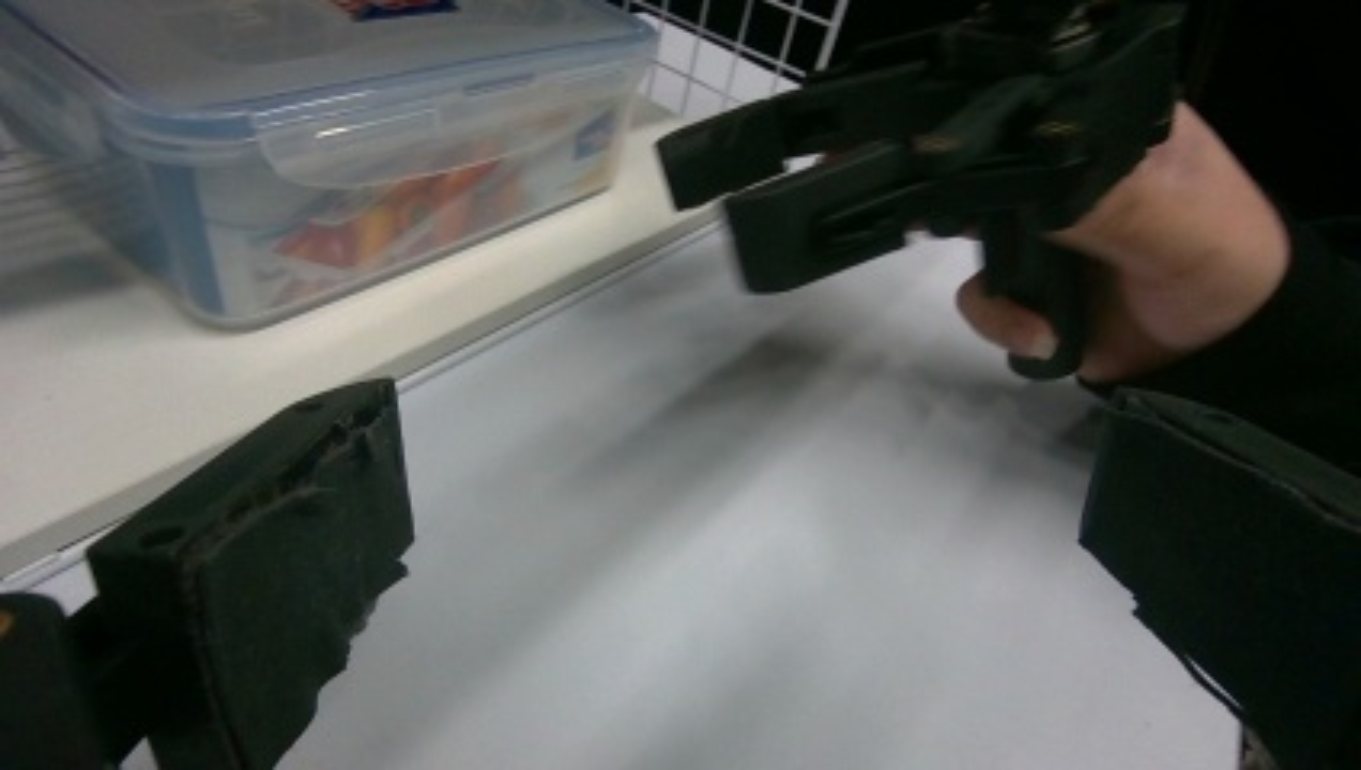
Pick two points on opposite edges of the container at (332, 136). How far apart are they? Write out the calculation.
Actual size ~ 18.2 cm
Edges: (62, 163), (614, 163)
Size in pixels = 614 - 62 = 552 px
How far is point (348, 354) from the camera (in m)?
0.207
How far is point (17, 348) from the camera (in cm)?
18.1
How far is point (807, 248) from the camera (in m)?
0.151
